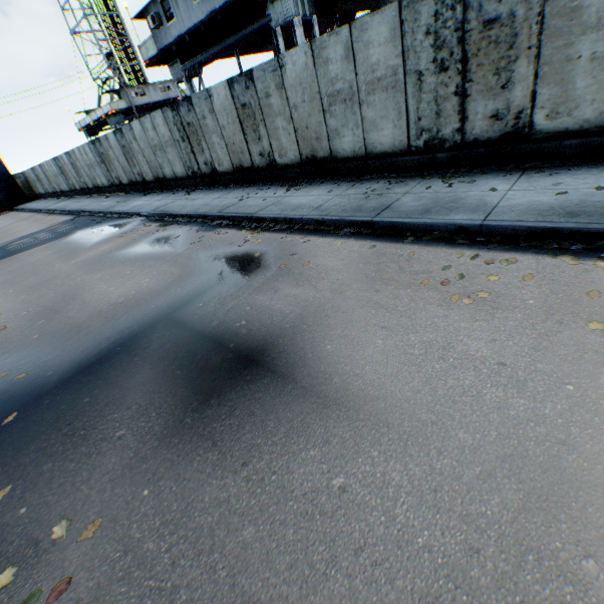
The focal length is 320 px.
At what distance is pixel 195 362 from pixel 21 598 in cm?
234

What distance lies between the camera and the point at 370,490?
7.71 feet

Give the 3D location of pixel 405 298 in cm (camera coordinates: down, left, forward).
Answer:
(-5, -134, 417)

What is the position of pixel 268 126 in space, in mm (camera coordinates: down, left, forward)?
(-5748, 1108, 10399)

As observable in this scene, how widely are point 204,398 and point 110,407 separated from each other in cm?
122

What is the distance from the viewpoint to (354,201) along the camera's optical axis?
294 inches

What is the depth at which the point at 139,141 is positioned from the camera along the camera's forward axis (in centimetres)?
1627

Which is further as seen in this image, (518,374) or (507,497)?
(518,374)

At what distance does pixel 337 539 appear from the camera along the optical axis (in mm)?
2146

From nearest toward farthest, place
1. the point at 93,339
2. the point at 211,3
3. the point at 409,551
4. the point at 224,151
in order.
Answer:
the point at 409,551, the point at 93,339, the point at 224,151, the point at 211,3

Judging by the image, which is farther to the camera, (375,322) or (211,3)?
(211,3)

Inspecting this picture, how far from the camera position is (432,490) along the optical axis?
2.26 metres

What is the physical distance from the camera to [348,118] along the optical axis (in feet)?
28.0

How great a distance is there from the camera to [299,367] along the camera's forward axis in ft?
11.7

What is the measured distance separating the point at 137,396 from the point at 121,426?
414mm

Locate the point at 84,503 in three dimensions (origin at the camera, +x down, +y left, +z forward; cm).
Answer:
(175, 190, 280)

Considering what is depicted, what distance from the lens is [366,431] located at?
2738 mm

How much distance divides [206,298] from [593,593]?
205 inches

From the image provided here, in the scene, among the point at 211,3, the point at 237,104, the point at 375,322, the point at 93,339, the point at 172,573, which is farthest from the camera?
the point at 211,3

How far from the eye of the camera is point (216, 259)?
23.1 feet

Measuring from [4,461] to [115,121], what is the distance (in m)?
42.5

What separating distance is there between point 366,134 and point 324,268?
200 inches

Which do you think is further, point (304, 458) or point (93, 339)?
point (93, 339)
